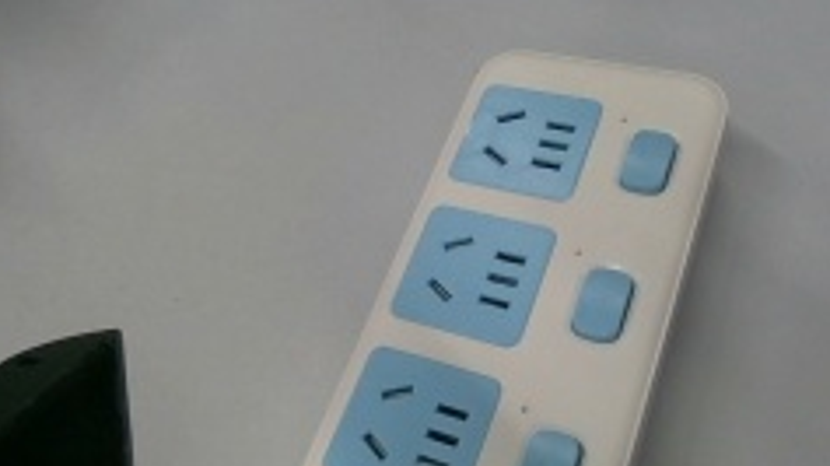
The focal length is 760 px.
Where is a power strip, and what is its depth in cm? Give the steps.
Location: (499, 366)
Opposite edges: (363, 335), (642, 414)
Size in pixels = √((642 - 363)² + (414 - 335)²) = 290 px
Actual size ≈ 6.9 cm
Depth = focal length · actual size / size in pixels = 760 · 6.9 / 290 = 18.1 cm
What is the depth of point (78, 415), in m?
0.082
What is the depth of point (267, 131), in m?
0.270
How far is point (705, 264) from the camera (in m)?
0.210
